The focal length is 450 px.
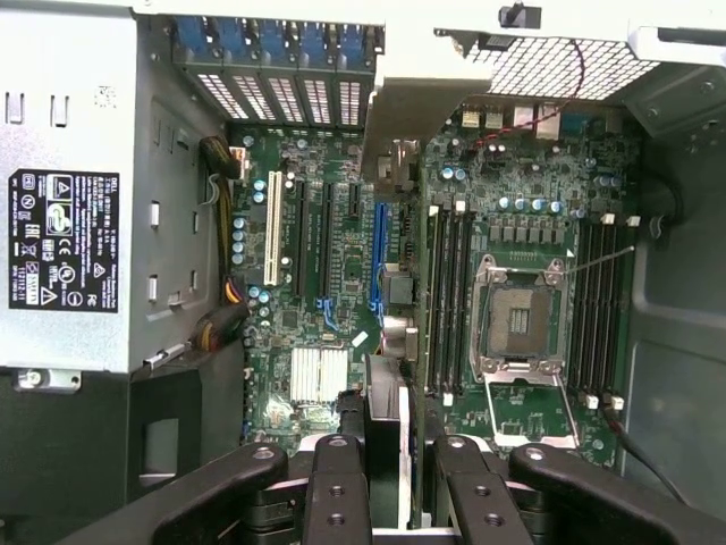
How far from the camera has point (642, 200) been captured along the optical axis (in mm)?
353

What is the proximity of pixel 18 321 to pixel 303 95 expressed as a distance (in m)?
0.197

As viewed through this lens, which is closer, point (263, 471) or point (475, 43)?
point (263, 471)

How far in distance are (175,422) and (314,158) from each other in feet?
0.705

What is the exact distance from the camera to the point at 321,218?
35.1 cm

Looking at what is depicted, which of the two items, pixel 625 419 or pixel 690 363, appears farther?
pixel 625 419

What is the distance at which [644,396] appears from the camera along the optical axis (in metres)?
0.342

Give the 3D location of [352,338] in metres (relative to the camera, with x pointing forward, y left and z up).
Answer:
(0.355, 0.008, -0.048)

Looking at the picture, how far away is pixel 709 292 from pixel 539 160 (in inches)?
5.87

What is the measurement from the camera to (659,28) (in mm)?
218

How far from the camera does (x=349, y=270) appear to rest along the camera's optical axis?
353 mm

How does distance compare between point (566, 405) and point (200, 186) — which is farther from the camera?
point (566, 405)

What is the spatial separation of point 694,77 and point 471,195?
153mm

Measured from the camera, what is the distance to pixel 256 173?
1.142 ft

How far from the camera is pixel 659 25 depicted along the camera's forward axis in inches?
8.58

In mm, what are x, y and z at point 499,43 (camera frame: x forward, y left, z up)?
(216, -67, 114)

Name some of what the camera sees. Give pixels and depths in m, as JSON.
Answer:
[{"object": "empty CPU socket", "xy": [520, 324], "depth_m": 0.358}, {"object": "gpu", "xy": [383, 438], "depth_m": 0.120}]

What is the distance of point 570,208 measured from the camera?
35.6 centimetres
